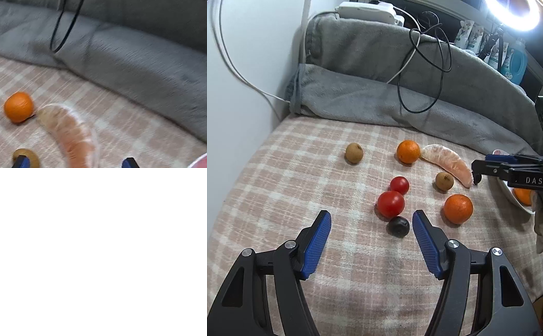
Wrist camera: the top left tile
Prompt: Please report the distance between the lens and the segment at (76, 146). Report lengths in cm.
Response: 15.9

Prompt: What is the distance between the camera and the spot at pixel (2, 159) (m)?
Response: 0.162

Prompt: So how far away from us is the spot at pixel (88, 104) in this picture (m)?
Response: 0.217

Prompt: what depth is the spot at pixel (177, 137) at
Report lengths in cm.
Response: 18.8

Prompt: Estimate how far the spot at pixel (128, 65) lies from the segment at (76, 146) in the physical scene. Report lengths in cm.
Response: 10.2

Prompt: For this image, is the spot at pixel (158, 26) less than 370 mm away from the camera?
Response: Yes

